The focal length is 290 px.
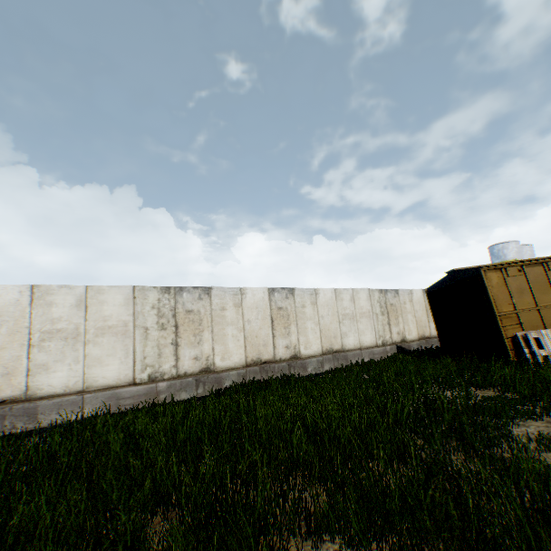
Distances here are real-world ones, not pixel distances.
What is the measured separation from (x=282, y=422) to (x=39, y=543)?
3.30 m

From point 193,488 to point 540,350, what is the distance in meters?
11.0

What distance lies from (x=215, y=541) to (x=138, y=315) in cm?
763

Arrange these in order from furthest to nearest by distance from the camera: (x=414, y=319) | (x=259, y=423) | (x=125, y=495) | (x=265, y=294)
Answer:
(x=414, y=319) > (x=265, y=294) > (x=259, y=423) > (x=125, y=495)

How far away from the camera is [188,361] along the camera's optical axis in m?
9.46

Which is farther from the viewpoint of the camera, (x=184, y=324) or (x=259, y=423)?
(x=184, y=324)

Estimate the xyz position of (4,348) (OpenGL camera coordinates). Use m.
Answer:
(-6.72, -1.82, -7.22)

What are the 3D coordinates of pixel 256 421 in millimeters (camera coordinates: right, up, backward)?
(-375, -2849, -5580)

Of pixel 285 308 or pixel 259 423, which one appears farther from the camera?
pixel 285 308

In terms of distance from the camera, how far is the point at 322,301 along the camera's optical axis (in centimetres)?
1312

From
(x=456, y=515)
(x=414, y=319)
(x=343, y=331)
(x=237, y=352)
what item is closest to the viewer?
(x=456, y=515)

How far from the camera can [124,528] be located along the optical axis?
9.48 feet

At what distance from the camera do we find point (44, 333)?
769 cm

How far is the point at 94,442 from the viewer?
5.31 m

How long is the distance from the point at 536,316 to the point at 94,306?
1437 centimetres

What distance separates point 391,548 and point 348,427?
1852mm

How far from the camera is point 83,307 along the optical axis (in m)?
8.27

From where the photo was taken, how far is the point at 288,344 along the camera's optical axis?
38.3ft

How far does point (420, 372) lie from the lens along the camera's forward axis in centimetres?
946

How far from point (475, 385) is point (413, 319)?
9424 millimetres

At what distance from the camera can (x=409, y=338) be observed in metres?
16.0

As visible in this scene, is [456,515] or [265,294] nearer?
[456,515]

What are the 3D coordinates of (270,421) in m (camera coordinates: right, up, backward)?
(-0.09, -2.60, -5.09)
